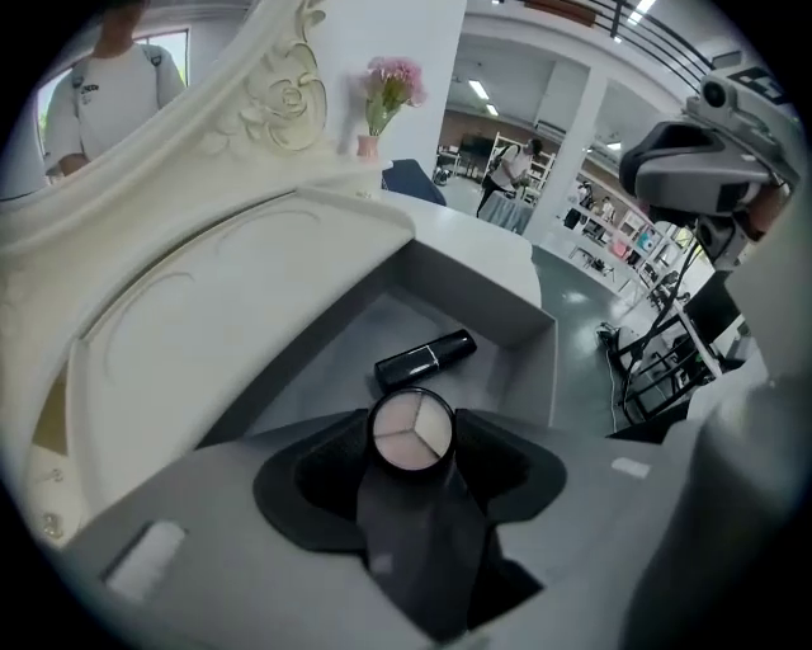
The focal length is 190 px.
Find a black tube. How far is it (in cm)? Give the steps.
Position in the image: (425, 358)
Endpoints: (419, 346), (430, 374)
Span in pixels = sqrt((430 - 419)^2 + (374 - 346)^2) = 30 px
True span ≈ 2.1 cm
Distance = focal length * true span / span in pixels = 190 * 2.1 / 30 = 13.3 cm
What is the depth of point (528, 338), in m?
0.150
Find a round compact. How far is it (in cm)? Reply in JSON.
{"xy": [410, 425], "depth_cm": 9.4}
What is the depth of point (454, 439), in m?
0.090
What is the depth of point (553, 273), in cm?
206.2
